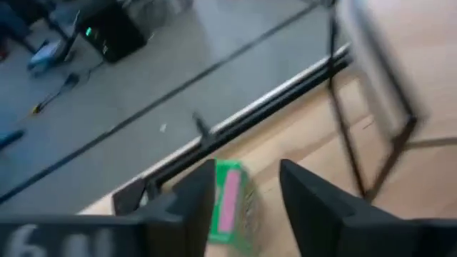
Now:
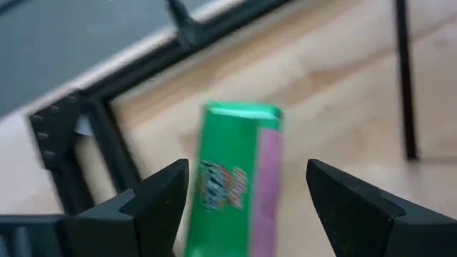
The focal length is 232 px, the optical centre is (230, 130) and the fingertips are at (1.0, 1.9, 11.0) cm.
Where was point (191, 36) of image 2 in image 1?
[210, 140]
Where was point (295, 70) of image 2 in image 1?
[276, 153]
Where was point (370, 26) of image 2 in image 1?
[321, 120]
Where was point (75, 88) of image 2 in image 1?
[141, 177]
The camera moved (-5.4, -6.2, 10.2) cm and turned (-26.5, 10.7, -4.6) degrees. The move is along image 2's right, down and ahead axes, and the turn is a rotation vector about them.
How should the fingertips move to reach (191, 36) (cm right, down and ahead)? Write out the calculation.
In image 1: (210, 140)
Lens distortion: small
Without the rotation = (210, 140) rotated by (26.5, -10.7, 4.6) degrees = (164, 21)
Disparity in x = 164 - 191 = -27 px
Pixels from centre = 164 - 230 = -66 px
Depth = (focal length * move right - pixels from centre * move ahead) / disparity = (232 * (-5.4) - (-66) * 10.2) / (-27) = (-1252.8 - (-673.2)) / (-27) = -579.6 / (-27) = 21.5 cm
Right of the camera = (x - centre x) * depth / focal length = (191 - 230) * 21.5 / 232 = -3.6 cm
Down from the camera = (y - centre y) * depth / focal length = (36 - 130) * 21.5 / 232 = -8.7 cm
Offset = (right, down, depth) - fingertips = (-3.6, -8.7, 21.5) - (1.0, 1.9, 11.0) = (-4.6, -10.6, 10.5) cm
Would the fingertips close on that exact spot? no
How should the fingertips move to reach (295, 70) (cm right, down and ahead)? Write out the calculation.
In image 1: (276, 153)
Lens distortion: small
Without the rotation = (276, 153) rotated by (26.5, -10.7, 4.6) degrees = (235, 44)
Disparity in x = 235 - 295 = -60 px
Pixels from centre = 235 - 230 = 5 px
Depth = (focal length * move right - pixels from centre * move ahead) / disparity = (232 * (-5.4) - 5 * 10.2) / (-60) = (-1252.8 - 51) / (-60) = -1303.8 / (-60) = 21.7 cm
Right of the camera = (x - centre x) * depth / focal length = (295 - 230) * 21.7 / 232 = 6.1 cm
Down from the camera = (y - centre y) * depth / focal length = (70 - 130) * 21.7 / 232 = -5.6 cm
Offset = (right, down, depth) - fingertips = (6.1, -5.6, 21.7) - (1.0, 1.9, 11.0) = (5.1, -7.5, 10.7) cm
Would the fingertips close on that exact spot? no
